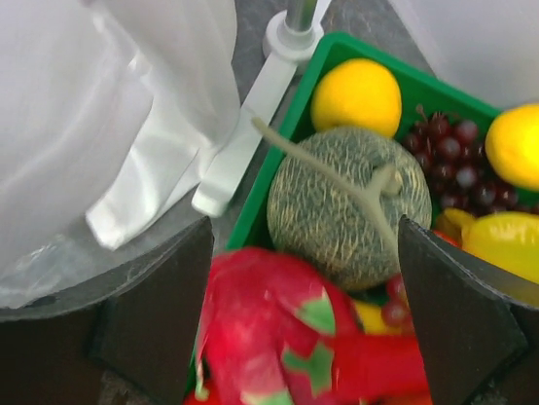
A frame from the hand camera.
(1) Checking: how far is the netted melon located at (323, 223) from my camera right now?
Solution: 9.3 in
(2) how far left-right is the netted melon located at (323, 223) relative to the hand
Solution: Right: 0.4 in
